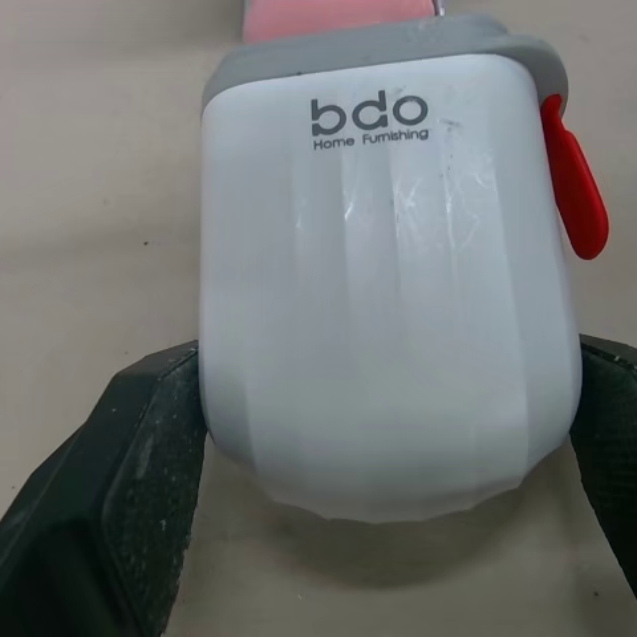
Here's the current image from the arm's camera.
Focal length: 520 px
Next: the red latch or the lid, which is closer to the camera? Return JSON.
Answer:
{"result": "lid"}
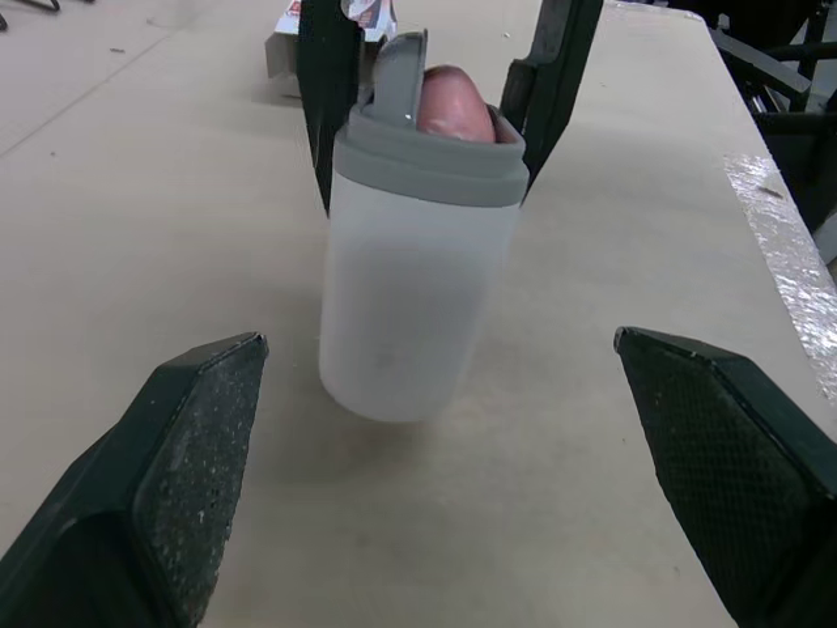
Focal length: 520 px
Next: the soap pack or the soap case, which is closer to the camera? Return JSON.
Answer:
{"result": "soap case"}
